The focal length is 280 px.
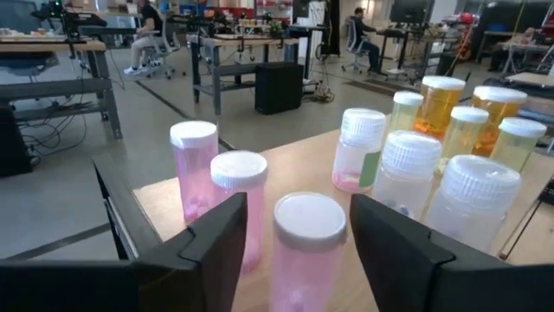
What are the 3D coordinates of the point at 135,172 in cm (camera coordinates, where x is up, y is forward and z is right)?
(-10.6, 201.3, -103.4)

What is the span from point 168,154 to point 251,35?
1717mm

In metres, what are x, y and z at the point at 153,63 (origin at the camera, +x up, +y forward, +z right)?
(1.421, 4.195, -1.883)

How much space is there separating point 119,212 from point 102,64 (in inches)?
105.45

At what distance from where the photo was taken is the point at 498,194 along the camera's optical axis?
135mm

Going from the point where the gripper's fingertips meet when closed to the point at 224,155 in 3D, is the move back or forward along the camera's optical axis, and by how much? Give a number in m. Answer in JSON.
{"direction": "forward", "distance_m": 0.027}

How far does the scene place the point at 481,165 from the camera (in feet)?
0.470

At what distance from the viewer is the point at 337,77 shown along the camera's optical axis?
15.863ft

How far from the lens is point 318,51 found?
168.43 inches

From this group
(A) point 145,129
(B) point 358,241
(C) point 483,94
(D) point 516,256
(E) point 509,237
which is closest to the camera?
(B) point 358,241

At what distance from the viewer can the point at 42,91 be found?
2061 mm

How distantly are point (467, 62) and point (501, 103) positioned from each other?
5.983m

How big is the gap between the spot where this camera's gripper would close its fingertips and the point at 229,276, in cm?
4.1

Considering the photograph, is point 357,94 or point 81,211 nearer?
point 81,211

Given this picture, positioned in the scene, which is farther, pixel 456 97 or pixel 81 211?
pixel 81 211

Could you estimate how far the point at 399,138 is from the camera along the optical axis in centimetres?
17.0

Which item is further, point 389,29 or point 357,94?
point 389,29

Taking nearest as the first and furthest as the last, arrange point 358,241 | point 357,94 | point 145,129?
point 358,241 < point 145,129 < point 357,94

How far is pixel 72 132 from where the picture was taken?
8.343 feet

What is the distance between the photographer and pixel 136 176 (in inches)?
77.51

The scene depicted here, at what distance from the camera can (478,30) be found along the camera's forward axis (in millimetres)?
4903

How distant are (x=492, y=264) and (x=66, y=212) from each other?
203.9 centimetres

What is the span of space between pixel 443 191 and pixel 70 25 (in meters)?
2.811

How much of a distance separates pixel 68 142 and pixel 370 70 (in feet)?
15.629

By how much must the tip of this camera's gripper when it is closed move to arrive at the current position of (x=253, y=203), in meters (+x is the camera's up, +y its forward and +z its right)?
(-0.002, 0.024, -0.022)

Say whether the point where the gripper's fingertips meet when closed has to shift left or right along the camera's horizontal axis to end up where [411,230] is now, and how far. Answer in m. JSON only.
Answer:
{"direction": "right", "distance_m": 0.025}

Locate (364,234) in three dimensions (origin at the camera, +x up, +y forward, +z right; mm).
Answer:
(-25, 92, 28)
